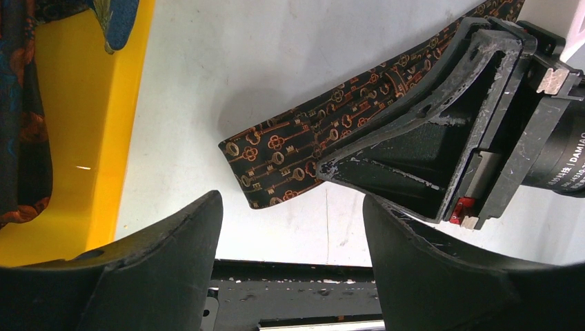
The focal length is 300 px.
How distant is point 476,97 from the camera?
0.136 metres

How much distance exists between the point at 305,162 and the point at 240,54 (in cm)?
9.5

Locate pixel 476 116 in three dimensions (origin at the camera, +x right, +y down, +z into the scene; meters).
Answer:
(0.084, -0.023, 0.136)

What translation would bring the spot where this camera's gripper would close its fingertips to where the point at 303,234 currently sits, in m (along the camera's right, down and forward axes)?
(0.011, 0.045, 0.122)

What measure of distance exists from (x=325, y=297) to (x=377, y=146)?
19.0 centimetres

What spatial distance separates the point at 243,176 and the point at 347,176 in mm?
70

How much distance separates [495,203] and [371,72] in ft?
0.513

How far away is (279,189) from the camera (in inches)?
7.86

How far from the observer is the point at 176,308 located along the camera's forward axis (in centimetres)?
9.4

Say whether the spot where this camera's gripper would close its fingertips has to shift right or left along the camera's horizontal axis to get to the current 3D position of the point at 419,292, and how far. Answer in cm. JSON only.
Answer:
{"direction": "right", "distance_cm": 3.8}

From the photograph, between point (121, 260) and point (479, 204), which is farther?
point (479, 204)

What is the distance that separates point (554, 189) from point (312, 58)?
180 millimetres

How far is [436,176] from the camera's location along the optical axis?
0.166 meters

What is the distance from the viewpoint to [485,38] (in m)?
0.123

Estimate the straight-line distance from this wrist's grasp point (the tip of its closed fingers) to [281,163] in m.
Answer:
0.053

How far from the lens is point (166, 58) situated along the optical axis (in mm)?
199

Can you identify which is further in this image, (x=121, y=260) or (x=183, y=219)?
(x=183, y=219)

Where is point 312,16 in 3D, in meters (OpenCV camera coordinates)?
(0.014, -0.119, 0.234)

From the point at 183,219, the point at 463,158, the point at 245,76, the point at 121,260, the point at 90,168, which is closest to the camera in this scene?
the point at 121,260

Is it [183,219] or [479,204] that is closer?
[183,219]

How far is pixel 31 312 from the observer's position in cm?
4.7

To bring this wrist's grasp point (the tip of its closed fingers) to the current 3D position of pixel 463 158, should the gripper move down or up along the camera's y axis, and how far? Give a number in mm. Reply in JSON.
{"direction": "up", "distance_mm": 21}

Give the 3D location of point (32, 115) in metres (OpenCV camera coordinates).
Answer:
(-0.137, -0.026, 0.153)

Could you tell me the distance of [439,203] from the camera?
0.164m

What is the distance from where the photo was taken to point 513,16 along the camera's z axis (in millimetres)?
305

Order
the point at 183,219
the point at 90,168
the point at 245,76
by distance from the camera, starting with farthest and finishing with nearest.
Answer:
the point at 245,76 → the point at 90,168 → the point at 183,219
